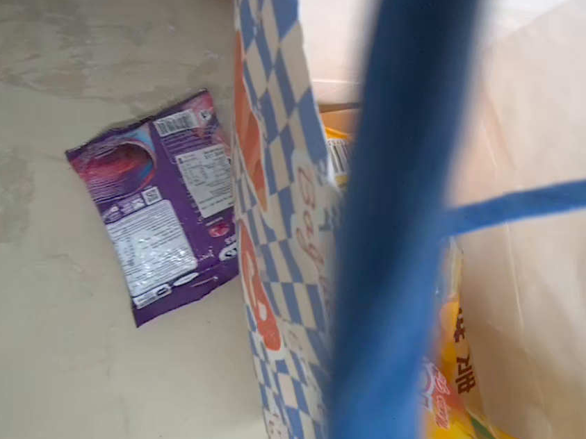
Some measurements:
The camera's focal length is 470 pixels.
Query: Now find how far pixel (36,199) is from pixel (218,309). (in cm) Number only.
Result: 17.7
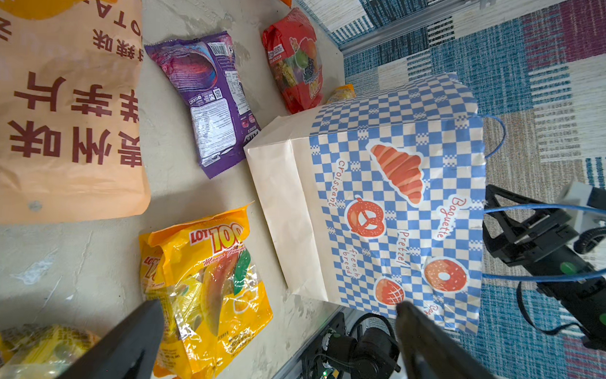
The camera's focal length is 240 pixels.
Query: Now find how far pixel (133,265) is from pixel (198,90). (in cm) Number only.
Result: 19.8
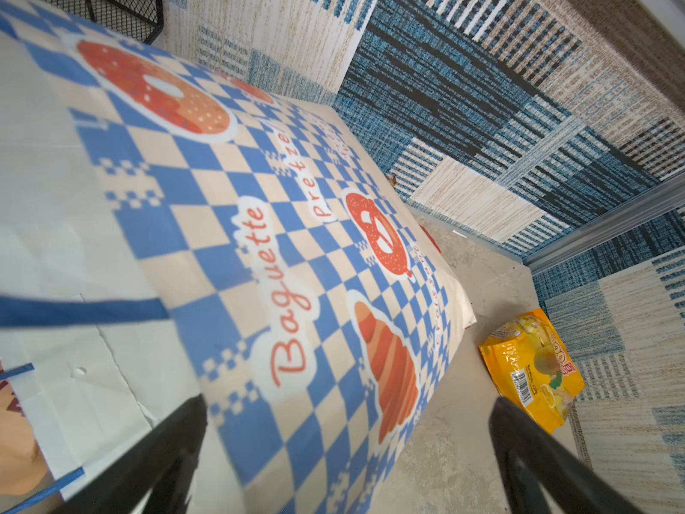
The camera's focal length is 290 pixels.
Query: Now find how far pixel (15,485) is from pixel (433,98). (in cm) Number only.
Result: 56.1
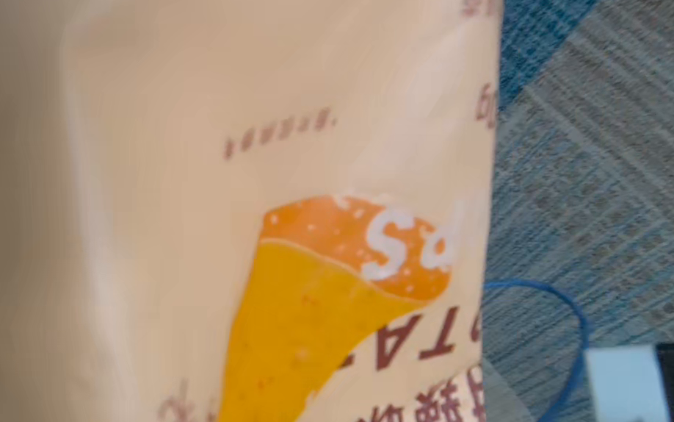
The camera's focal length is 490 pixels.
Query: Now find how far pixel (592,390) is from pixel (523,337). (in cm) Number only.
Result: 36.9
